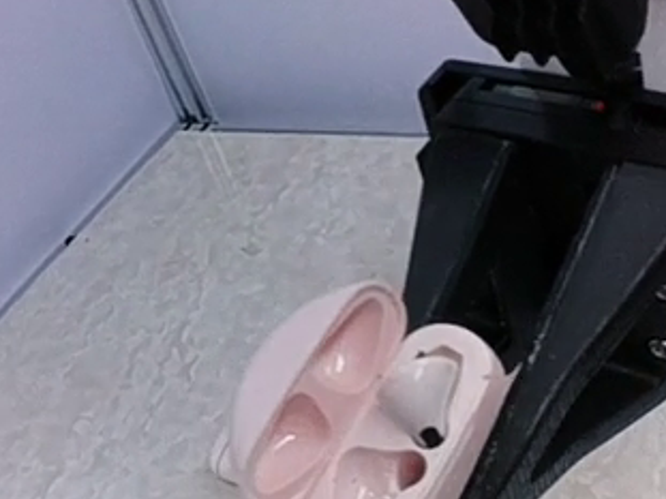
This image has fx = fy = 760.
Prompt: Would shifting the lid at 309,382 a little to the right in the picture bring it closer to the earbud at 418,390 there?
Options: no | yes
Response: yes

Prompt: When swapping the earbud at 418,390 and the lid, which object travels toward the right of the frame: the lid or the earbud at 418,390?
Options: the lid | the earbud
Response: the lid

